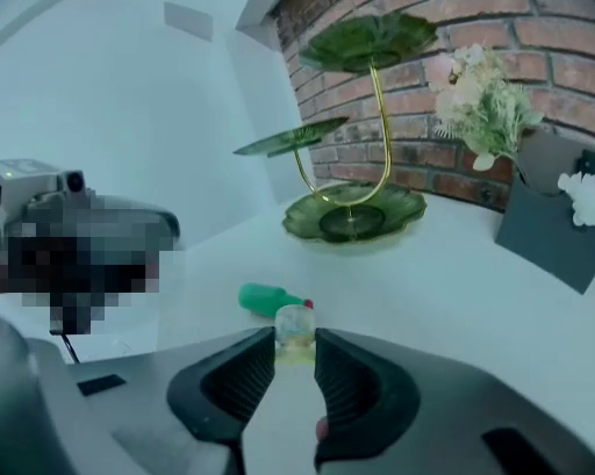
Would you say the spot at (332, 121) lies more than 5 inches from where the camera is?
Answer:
Yes.
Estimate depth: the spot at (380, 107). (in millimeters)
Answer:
185 millimeters.
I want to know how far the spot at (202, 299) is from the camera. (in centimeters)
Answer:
26.1 centimeters.
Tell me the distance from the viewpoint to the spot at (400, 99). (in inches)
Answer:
12.0 inches.
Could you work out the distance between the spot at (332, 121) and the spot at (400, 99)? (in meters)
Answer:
0.255 meters.
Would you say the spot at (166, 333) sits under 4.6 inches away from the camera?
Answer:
No.
